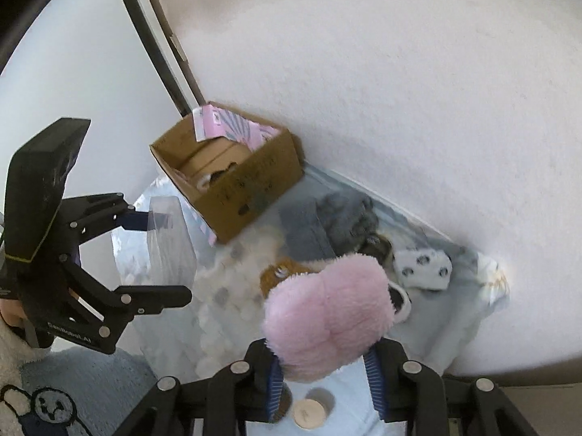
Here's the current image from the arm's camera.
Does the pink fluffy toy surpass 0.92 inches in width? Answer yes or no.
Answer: yes
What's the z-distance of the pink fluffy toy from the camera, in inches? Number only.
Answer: 3.4
